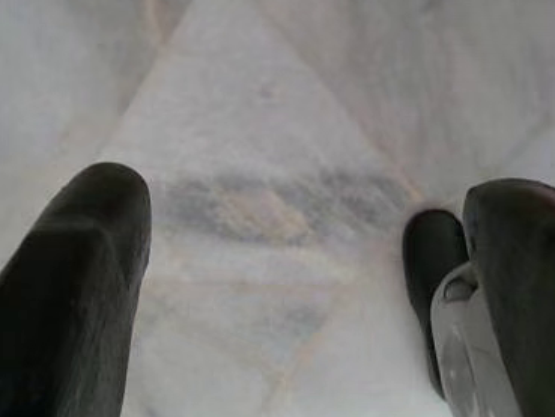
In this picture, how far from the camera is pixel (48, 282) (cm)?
6.7cm
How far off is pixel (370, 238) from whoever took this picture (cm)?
63.6cm
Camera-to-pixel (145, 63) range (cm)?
67.2cm
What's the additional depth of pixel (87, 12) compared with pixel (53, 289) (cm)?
61.6cm
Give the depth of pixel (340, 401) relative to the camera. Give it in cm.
65.1cm
